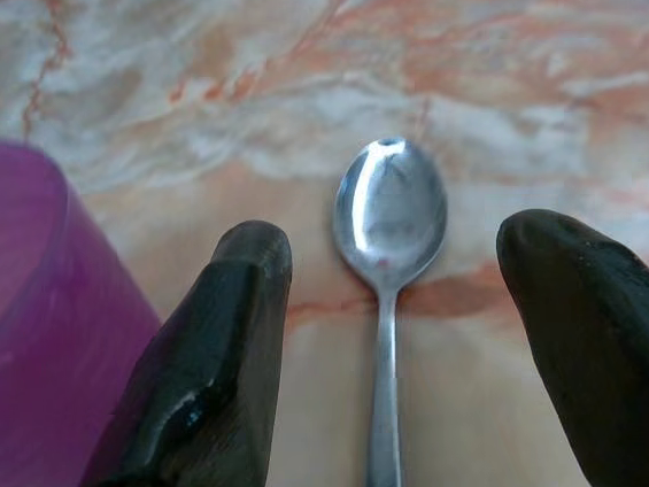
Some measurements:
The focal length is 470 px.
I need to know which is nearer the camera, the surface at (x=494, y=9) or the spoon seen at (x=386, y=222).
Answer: Looks like the spoon seen at (x=386, y=222).
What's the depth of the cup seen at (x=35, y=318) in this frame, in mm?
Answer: Approximately 79 mm.
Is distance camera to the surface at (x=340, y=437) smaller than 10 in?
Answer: Yes.
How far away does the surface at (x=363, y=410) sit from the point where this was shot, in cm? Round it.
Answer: It's 13 cm away.
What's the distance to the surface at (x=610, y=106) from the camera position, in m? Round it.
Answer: It's 0.19 m away.
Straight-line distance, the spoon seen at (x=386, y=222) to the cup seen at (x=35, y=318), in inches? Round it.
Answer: It comes to 4 in.
